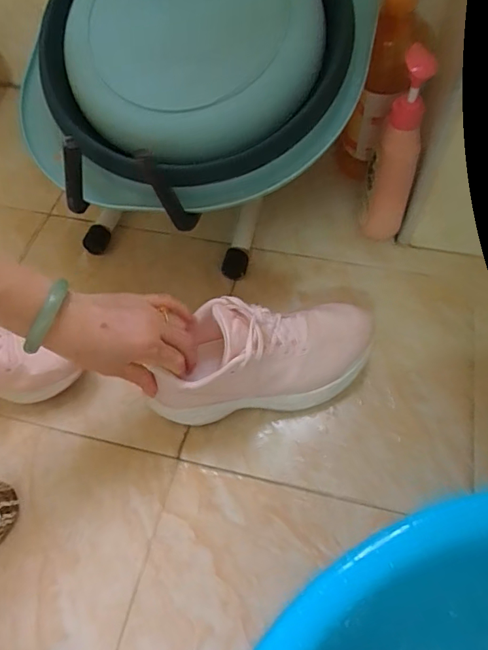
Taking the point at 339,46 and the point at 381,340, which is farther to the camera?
the point at 381,340

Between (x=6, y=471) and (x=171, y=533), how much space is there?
0.641 feet

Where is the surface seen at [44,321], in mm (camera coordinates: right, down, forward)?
(-159, -3, 367)

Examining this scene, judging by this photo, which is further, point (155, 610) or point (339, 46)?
point (339, 46)

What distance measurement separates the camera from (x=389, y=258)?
614 mm

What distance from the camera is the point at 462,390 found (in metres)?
0.52

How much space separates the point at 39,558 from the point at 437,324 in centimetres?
50.7

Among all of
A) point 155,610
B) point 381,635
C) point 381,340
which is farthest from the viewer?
point 381,340

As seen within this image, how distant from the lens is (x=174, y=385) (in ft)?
1.45

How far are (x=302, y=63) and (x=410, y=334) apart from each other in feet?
1.07

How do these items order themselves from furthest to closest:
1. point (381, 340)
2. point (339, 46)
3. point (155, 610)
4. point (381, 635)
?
point (381, 340), point (339, 46), point (155, 610), point (381, 635)

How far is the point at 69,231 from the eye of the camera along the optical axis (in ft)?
2.19

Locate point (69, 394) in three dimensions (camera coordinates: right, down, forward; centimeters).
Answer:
(-20.0, 7.9, 52.6)

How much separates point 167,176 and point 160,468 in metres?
0.30

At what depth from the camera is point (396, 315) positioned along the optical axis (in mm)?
572

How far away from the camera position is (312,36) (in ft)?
1.58

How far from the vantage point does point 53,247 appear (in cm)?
66.7

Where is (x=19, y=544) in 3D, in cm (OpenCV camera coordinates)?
(-22.3, 21.8, 45.8)

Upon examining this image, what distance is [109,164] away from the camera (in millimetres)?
485

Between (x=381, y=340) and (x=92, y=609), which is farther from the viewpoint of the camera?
(x=381, y=340)

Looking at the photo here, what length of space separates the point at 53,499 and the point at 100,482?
50 millimetres

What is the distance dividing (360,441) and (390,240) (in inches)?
10.99

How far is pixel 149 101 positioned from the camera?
0.47m
